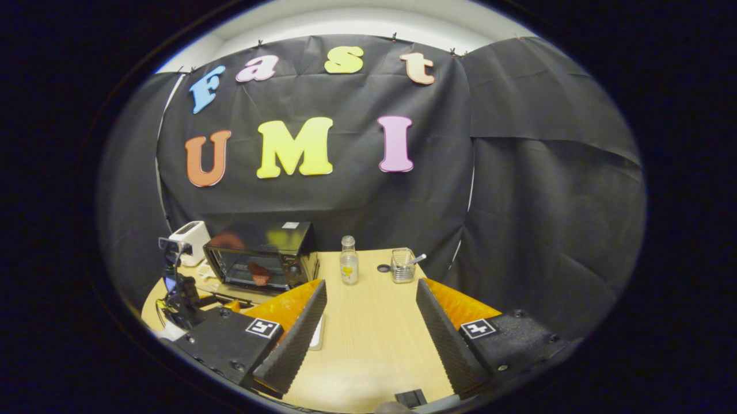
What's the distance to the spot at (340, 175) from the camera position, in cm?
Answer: The spot at (340, 175) sits about 79.0 cm away.
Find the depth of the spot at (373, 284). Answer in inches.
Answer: The depth is 22.3 in.
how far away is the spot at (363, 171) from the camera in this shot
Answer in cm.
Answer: Depth: 79.6 cm.
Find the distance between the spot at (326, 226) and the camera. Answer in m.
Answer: About 0.848 m from the camera.
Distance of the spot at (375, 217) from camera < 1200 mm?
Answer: Yes
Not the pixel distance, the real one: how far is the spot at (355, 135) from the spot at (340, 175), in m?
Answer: ~0.211 m
